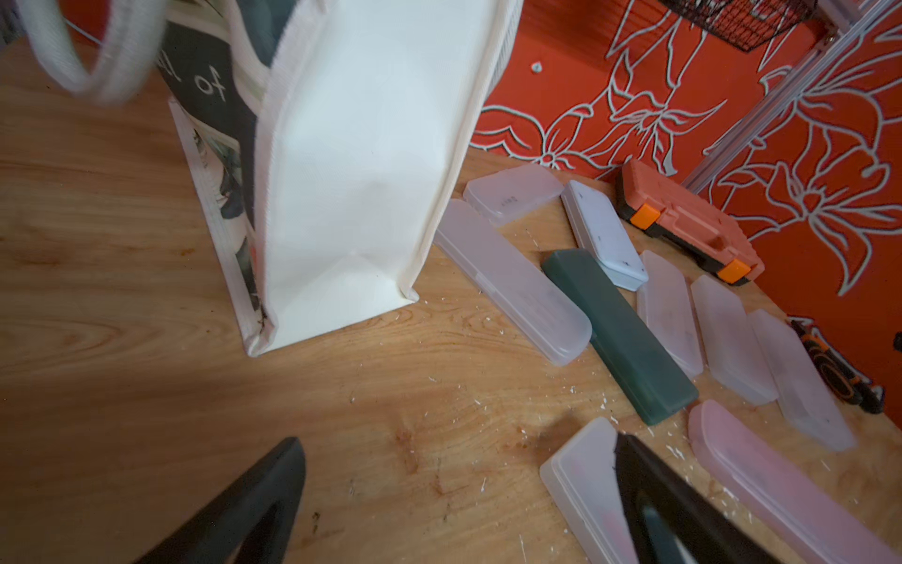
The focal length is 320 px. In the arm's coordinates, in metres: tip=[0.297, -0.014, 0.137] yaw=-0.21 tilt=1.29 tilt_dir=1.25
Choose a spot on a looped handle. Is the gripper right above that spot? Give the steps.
Looped handle: pixel (136, 26)
Where the gripper would land: (379, 530)
Gap right in the picture ≈ -0.164 m
Gap up in the picture ≈ 0.144 m
Picture right, in the arm's axes = (cos(yaw), sin(yaw)) = (cos(-0.21), sin(-0.21)) = (0.978, -0.208)
Picture up, in the arm's axes = (-sin(yaw), cos(yaw)) = (0.208, 0.978)
Move = gap right × picture right + gap up × picture up = -0.164 × (0.978, -0.208) + 0.144 × (0.208, 0.978) = (-0.130, 0.175) m
New position = tip + move = (0.297, -0.014) + (-0.130, 0.175) = (0.167, 0.161) m
Distance to move = √((-0.130)² + 0.175²) = 0.218 m
Lined up (within 0.02 m)? 0.218 ≥ 0.02, so no
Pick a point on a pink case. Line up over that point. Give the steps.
Pink case: pixel (828, 537)
Where the gripper would land: (379, 530)
Gap right in the picture ≈ 0.400 m
Gap up in the picture ≈ 0.013 m (as if seen from straight overhead; perspective puts the point's pixel below the landing spot)
Picture right, in the arm's axes = (cos(yaw), sin(yaw)) = (cos(-0.21), sin(-0.21)) = (0.978, -0.208)
Picture up, in the arm's axes = (-sin(yaw), cos(yaw)) = (0.208, 0.978)
Move = gap right × picture right + gap up × picture up = 0.400 × (0.978, -0.208) + 0.013 × (0.208, 0.978) = (0.394, -0.070) m
New position = tip + move = (0.297, -0.014) + (0.394, -0.070) = (0.691, -0.084) m
Distance to move = √(0.394² + (-0.070)²) = 0.400 m
Lined up already (within 0.02 m)? 0.400 ≥ 0.02, so no
